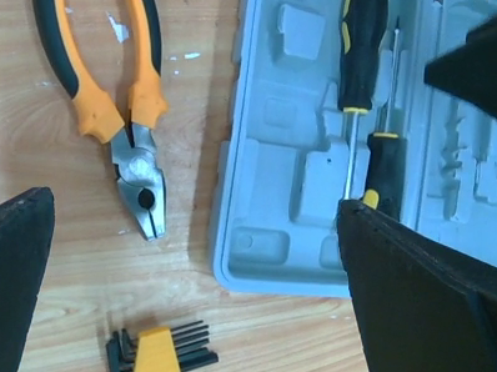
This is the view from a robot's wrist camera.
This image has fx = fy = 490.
Query: Suppose a haze effect is added that grows stronger toward the top of the picture; which of the black-and-yellow screwdriver located at <365, 16> or the pliers located at <140, 176> looks hazier?
Result: the black-and-yellow screwdriver
Query: If the pliers located at <140, 176> were nudged slightly rightward in the image, would it get farther sideways from the black-and-yellow screwdriver located at <365, 16>?
Result: no
Query: Loading items starting from the right side of the image, is the black-and-yellow screwdriver located at <365, 16> loaded before or after the pliers located at <140, 176>?
Result: before
